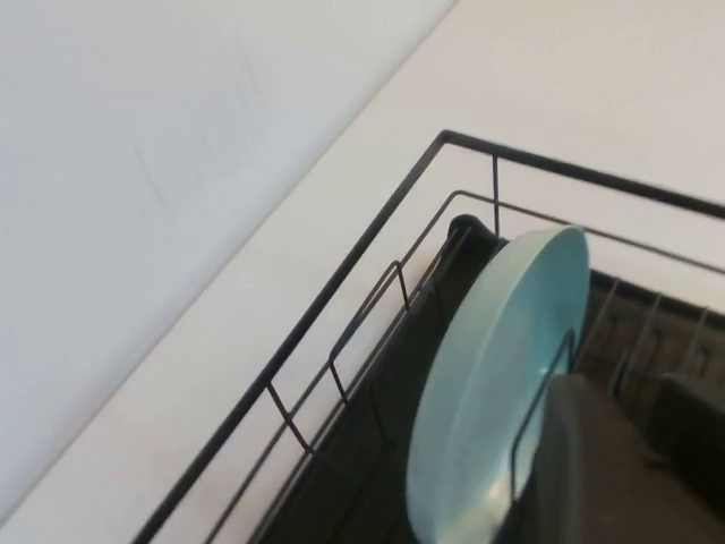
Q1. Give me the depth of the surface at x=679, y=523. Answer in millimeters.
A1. 68 millimetres

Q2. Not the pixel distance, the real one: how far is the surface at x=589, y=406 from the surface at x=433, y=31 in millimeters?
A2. 697 millimetres

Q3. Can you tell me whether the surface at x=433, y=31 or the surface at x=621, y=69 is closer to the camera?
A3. the surface at x=621, y=69

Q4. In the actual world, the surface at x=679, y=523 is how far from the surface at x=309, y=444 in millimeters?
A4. 404 millimetres

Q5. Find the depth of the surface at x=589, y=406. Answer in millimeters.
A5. 99 millimetres

